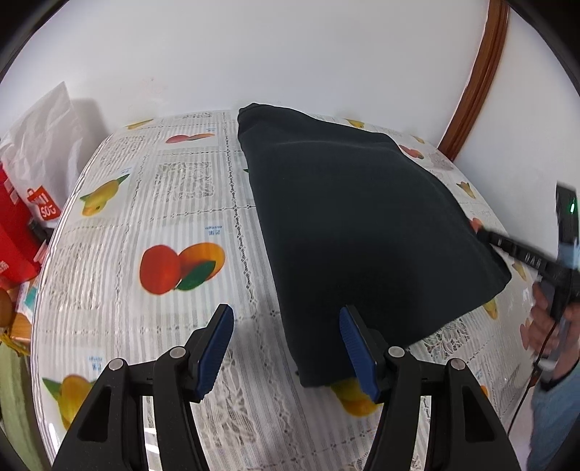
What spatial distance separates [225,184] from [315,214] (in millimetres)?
138

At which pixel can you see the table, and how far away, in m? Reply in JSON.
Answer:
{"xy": [145, 225], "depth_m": 0.202}

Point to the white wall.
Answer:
(290, 54)

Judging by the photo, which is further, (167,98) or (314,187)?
(167,98)

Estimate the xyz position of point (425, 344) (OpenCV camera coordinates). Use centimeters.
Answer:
(13.3, 9.0, 16.9)

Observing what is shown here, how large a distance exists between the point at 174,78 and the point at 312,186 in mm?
387

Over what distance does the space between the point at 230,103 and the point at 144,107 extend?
0.608 feet

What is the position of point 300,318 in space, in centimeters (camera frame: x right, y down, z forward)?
(0.9, 4.1, 12.9)

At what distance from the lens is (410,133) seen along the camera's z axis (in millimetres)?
536

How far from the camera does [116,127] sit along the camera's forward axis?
1.061 feet

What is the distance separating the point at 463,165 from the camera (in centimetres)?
55.4

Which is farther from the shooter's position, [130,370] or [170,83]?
[170,83]

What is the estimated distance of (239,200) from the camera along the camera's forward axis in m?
0.240

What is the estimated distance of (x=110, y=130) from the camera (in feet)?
1.057

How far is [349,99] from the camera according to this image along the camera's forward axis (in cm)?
43.1

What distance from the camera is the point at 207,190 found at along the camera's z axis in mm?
242

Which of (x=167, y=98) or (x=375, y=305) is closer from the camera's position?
(x=375, y=305)

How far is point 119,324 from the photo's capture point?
0.140 metres

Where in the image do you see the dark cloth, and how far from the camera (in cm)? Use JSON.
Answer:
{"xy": [363, 232], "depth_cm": 16.2}

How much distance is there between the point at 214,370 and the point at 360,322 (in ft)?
0.219
